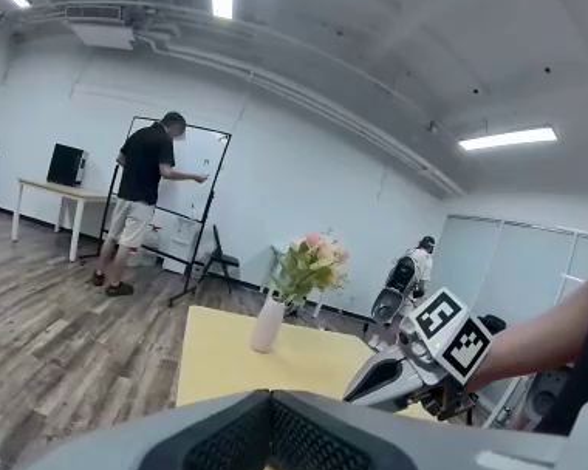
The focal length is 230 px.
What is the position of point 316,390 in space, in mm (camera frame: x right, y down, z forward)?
(53, 317, 414)

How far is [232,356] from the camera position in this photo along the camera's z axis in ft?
1.408

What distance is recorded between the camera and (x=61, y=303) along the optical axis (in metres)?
1.222

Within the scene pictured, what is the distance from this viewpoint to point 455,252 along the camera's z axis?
3709 mm

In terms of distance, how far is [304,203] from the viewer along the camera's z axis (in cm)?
361.4

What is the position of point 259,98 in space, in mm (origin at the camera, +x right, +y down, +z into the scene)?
(-478, -2070, 3330)

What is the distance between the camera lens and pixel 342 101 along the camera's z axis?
11.338ft

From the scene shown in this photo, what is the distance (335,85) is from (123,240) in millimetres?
3516

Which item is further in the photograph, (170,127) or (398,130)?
(398,130)

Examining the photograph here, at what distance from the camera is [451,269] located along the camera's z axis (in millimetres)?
3660

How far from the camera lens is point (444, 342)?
210 mm

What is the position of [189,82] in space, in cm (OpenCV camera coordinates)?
(-145.0, -230.1, 302.3)

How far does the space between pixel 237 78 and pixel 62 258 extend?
3.381 meters

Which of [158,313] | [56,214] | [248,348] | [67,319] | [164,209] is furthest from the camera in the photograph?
[56,214]

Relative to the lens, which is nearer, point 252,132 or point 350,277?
point 252,132

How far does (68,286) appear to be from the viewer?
148.3cm

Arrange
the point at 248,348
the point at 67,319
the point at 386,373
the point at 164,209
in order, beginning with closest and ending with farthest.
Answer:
1. the point at 386,373
2. the point at 248,348
3. the point at 67,319
4. the point at 164,209

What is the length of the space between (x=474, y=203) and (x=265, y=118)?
369.3 cm

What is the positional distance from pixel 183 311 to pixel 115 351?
0.883m

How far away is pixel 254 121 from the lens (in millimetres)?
3333

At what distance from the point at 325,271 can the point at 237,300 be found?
2.522 meters

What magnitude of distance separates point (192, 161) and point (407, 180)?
3626 millimetres
